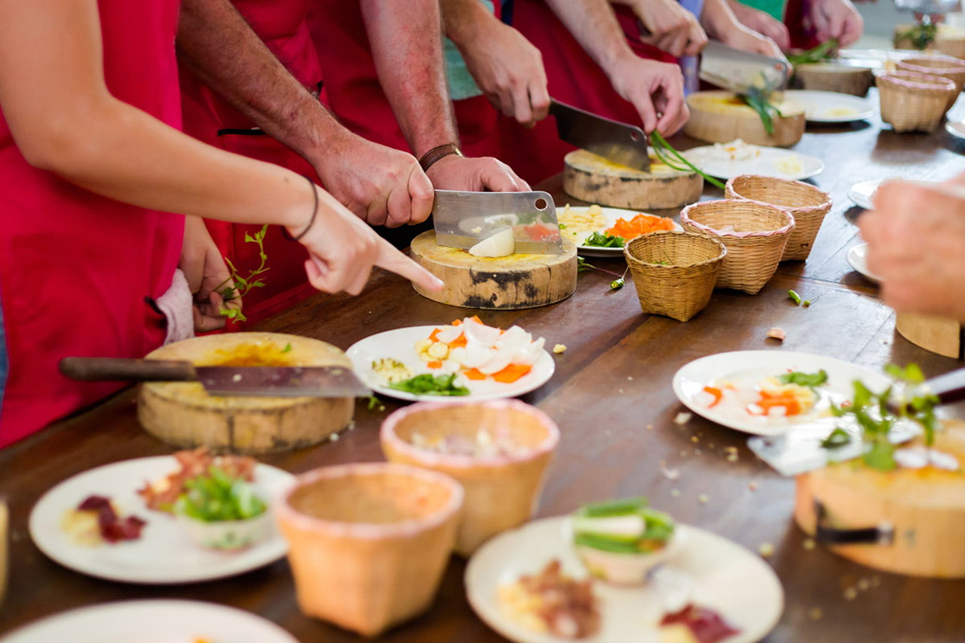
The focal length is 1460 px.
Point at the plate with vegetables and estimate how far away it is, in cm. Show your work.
Position in the image: (163, 518)
Endpoints: (30, 528), (271, 511)
Span in the image = sqrt((271 - 30)^2 + (528 - 511)^2) = 242 px
Physical span: about 20.9 cm
Distance = focal length * physical span / span in the image = 1460 * 20.9 / 242 = 126.1 cm
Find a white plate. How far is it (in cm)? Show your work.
Position in the image: (155, 537)
Endpoints: (30, 520), (286, 542)
Span in the image = sqrt((286 - 30)^2 + (542 - 520)^2) = 257 px
Physical span: about 22.2 cm
Distance = focal length * physical span / span in the image = 1460 * 22.2 / 257 = 126.1 cm
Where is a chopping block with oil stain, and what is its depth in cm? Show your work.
Position in the image: (496, 276)
Endpoints: (413, 257), (575, 283)
Span in the image = sqrt((575 - 413)^2 + (283 - 257)^2) = 164 px
Physical span: about 21.2 cm
Distance = focal length * physical span / span in the image = 1460 * 21.2 / 164 = 188.7 cm
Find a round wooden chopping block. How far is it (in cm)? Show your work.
Position in the image: (243, 414)
Endpoints: (137, 402), (351, 398)
Span in the image = sqrt((351 - 137)^2 + (402 - 398)^2) = 214 px
Physical span: about 21.2 cm
Distance = focal length * physical span / span in the image = 1460 * 21.2 / 214 = 144.6 cm
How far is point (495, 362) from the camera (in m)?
1.608
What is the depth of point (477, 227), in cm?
197.1
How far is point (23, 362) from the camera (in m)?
1.592
